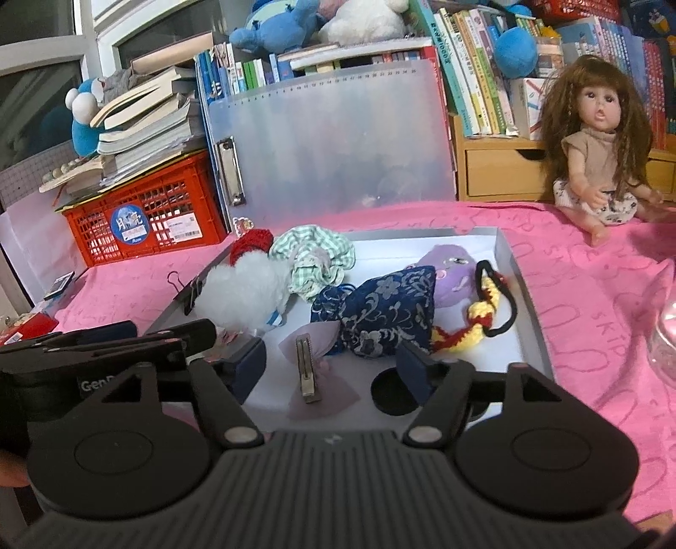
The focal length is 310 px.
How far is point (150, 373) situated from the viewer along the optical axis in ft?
0.249

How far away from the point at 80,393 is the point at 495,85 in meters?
0.580

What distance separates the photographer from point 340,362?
21.6 centimetres

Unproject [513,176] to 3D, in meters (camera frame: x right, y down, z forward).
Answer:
(0.263, -0.135, 0.395)

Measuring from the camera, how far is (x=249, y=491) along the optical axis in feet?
0.132

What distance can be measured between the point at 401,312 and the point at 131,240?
53.0cm

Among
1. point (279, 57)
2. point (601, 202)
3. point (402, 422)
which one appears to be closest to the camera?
point (402, 422)

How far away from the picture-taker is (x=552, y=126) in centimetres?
32.2

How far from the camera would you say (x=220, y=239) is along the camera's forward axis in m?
0.479

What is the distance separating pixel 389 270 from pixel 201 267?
10.42 inches

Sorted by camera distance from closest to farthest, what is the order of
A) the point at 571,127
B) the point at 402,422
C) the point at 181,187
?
the point at 402,422 → the point at 571,127 → the point at 181,187

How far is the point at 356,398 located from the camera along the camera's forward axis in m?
0.188

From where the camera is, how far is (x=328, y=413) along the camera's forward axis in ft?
0.602

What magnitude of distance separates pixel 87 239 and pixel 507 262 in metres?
0.729

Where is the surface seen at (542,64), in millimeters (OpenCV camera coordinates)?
(314, -308, 321)

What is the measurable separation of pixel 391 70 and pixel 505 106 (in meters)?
0.206

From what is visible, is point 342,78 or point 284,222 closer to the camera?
point 342,78

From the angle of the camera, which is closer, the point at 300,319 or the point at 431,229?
the point at 300,319

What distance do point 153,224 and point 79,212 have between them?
0.683 ft

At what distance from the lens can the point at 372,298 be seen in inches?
8.54

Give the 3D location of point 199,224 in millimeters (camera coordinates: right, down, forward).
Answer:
(-215, -71, 470)

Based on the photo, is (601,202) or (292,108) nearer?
(601,202)

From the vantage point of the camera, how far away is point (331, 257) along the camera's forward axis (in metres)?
0.301
